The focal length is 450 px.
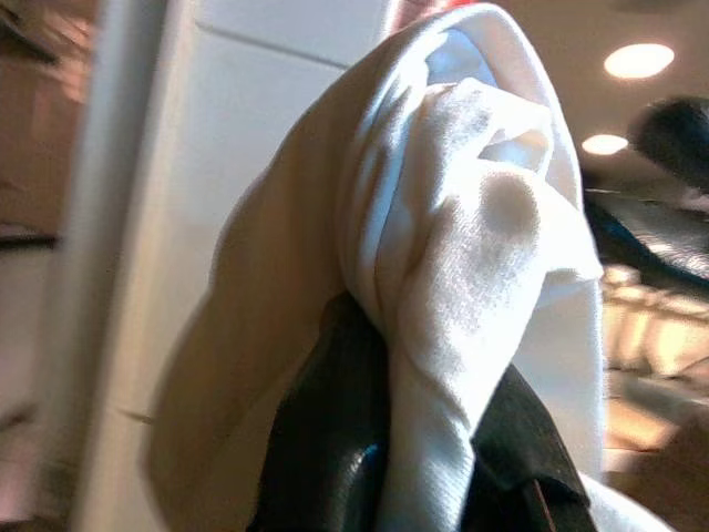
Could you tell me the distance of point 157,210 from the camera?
0.323 metres

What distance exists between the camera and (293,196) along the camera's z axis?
101mm

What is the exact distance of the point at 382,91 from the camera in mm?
73

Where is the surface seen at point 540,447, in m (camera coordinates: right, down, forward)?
(0.023, 0.023, 0.058)

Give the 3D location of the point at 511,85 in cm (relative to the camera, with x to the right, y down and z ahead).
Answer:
(3.2, -3.8, 9.6)

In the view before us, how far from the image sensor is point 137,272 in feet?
1.058

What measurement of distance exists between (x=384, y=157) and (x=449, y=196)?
0.039 ft

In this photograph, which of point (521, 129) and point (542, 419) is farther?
point (521, 129)

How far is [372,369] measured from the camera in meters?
0.060

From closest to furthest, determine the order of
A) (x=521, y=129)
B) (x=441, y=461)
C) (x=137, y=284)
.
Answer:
1. (x=441, y=461)
2. (x=521, y=129)
3. (x=137, y=284)

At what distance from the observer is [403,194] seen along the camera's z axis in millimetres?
68

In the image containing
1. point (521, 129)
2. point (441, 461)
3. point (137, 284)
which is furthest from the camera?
point (137, 284)

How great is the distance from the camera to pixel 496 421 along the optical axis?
0.058m

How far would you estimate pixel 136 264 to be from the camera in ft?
1.055

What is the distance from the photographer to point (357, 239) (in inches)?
2.76

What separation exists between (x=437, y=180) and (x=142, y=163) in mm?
311

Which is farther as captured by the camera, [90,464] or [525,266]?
[90,464]

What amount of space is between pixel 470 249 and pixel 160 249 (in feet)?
1.027

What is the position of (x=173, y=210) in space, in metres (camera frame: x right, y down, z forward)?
(-0.138, -0.040, 0.330)

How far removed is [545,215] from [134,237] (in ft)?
1.034

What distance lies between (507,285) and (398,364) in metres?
0.018

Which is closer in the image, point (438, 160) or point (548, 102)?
point (438, 160)

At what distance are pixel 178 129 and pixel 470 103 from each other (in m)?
0.303
